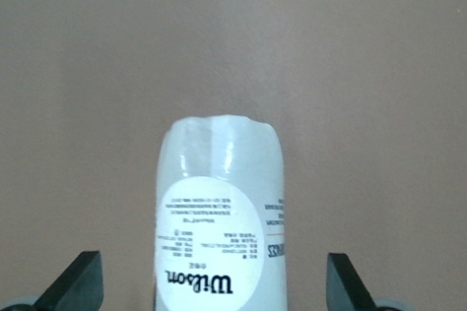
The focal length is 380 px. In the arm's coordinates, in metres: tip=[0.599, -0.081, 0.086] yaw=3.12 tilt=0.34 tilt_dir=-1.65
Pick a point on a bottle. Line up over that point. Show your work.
Bottle: pixel (221, 309)
Going straight down, the gripper lands at: (216, 269)
Offset right in the image ≈ 0.001 m
Offset up in the image ≈ -0.018 m
Image right, in the arm's axes = (cos(yaw), sin(yaw)) = (cos(3.12), sin(3.12)) = (-1.000, 0.022)
Image up, in the arm's axes = (-sin(yaw), cos(yaw)) = (-0.022, -1.000)
Move = offset right × image right + offset up × image up = 0.001 × (-1.000, 0.022) + (-0.018) × (-0.022, -1.000) = (-0.001, 0.018) m
Goal = tip + move = (0.599, -0.081) + (-0.001, 0.018) = (0.598, -0.063) m
Length of the move = √((-0.001)² + 0.018²) = 0.018 m
Lined up already (within 0.02 m)? 0.018 < 0.02, so yes
